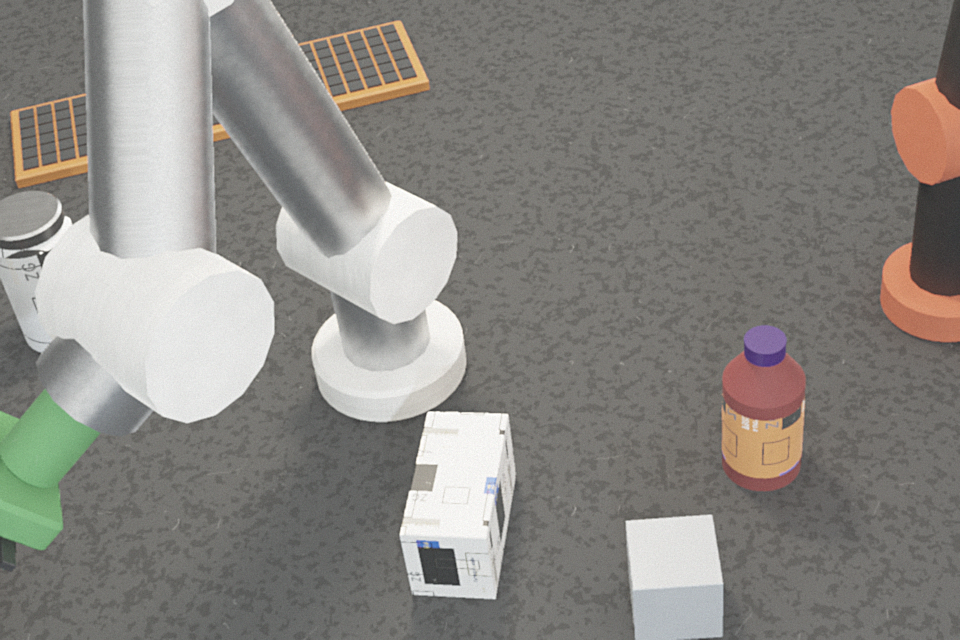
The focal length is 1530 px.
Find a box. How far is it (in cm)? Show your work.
Location: (459, 505)
Endpoints: (443, 595), (472, 413)
Apparent size = sqrt((472 - 443)^2 + (595 - 413)^2) = 184 px
Physical size: about 13.7 cm
Depth = focal length * physical size / apparent size = 1530 * 13.7 / 184 = 113.9 cm
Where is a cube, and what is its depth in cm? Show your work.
Location: (675, 578)
Endpoints: (630, 582), (721, 575)
Apparent size = sqrt((721 - 630)^2 + (582 - 575)^2) = 91 px
Physical size: about 6.1 cm
Depth = focal length * physical size / apparent size = 1530 * 6.1 / 91 = 102.6 cm
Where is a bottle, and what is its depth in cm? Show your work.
Location: (763, 413)
Endpoints: (722, 406), (803, 410)
Apparent size = sqrt((803 - 722)^2 + (410 - 406)^2) = 81 px
Physical size: about 5.8 cm
Depth = focal length * physical size / apparent size = 1530 * 5.8 / 81 = 109.6 cm
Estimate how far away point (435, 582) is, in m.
1.110
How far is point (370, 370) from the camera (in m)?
1.254
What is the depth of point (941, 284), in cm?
124.4
